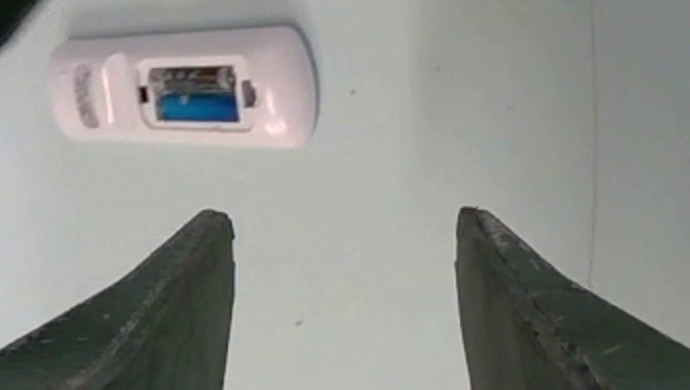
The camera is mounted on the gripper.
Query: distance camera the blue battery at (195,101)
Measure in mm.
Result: About 329 millimeters.
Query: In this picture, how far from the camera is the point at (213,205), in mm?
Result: About 368 millimeters.
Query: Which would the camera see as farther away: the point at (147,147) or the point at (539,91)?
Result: The point at (147,147).
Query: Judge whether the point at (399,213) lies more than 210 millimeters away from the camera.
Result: Yes.
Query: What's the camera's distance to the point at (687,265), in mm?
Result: About 258 millimeters.
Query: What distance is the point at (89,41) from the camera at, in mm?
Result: About 374 millimeters.
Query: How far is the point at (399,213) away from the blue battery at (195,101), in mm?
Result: About 89 millimeters.
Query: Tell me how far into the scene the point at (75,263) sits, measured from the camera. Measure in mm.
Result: About 434 millimeters.
